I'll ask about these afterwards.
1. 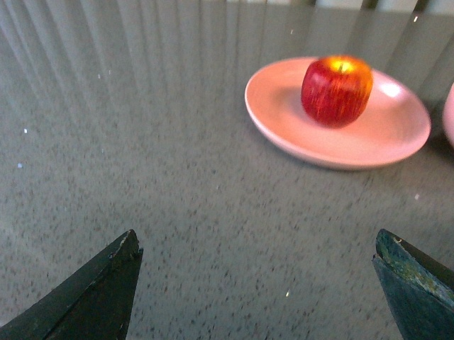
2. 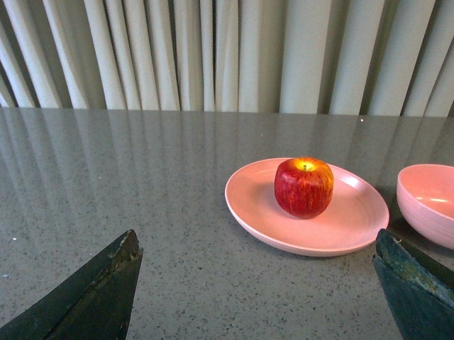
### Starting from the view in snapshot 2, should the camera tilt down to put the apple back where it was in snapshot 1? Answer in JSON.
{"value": "yes"}

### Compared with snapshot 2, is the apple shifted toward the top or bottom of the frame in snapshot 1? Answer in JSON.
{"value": "top"}

